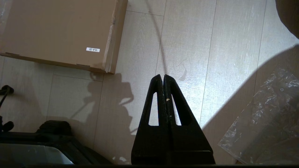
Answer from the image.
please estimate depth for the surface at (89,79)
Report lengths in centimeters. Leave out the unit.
56.7
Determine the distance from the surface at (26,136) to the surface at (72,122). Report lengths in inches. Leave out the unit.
6.8
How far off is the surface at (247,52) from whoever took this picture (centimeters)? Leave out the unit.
54.5
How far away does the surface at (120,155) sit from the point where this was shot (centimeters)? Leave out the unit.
57.5
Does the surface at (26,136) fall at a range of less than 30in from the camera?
yes
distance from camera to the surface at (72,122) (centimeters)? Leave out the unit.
57.0
